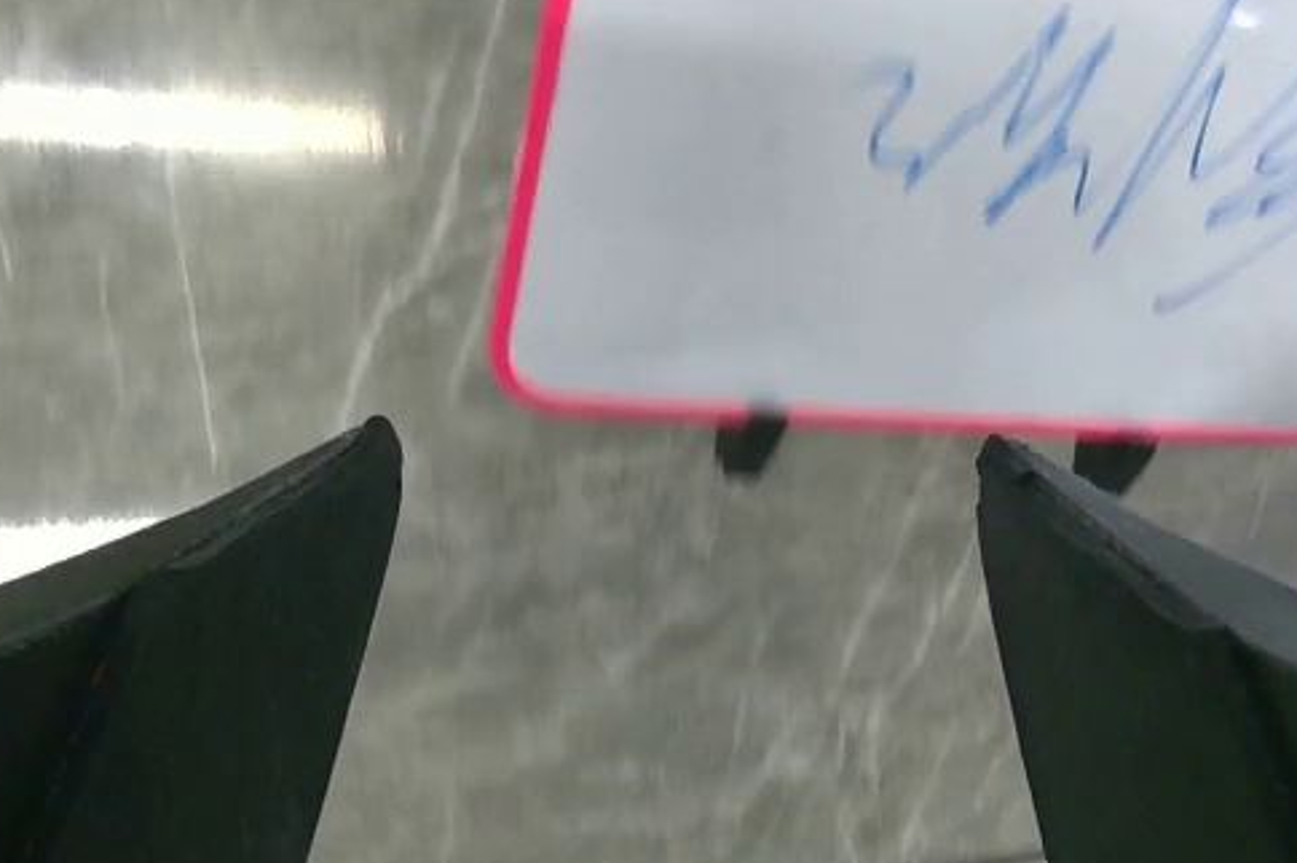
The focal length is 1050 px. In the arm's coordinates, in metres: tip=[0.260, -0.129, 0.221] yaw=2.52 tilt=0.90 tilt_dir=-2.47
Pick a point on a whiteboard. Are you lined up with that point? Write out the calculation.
Whiteboard: at (1043, 54)
Where the gripper would land if it went straight down: (520, 375)
Error right in the image: about 0.127 m
Error up in the image: about 0.089 m
Image right, in the arm's axes = (cos(yaw), sin(yaw)) = (cos(2.52), sin(2.52)) = (-0.813, 0.582)
Image up, in the arm's axes = (-sin(yaw), cos(yaw)) = (-0.582, -0.813)
Move = error right * image right + error up * image up = 0.127 * (-0.813, 0.582) + 0.089 * (-0.582, -0.813) = (-0.155, 0.002) m
New position = tip + move = (0.260, -0.129) + (-0.155, 0.002) = (0.105, -0.127) m
Length of the move = sqrt((-0.155)^2 + 0.002^2) = 0.155 m
Lined up (within 0.02 m)? 0.155 >= 0.02, so no
